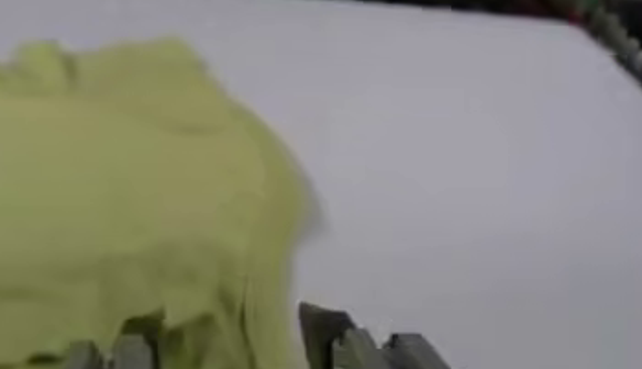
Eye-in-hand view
The spot at (x=195, y=311) lies at roughly 29.1 cm from the camera.
From the lens, the spot at (x=409, y=263) is about 36.1 cm away.
Between the spot at (x=609, y=21) and the spot at (x=604, y=347), the more distant from the lens is the spot at (x=609, y=21).
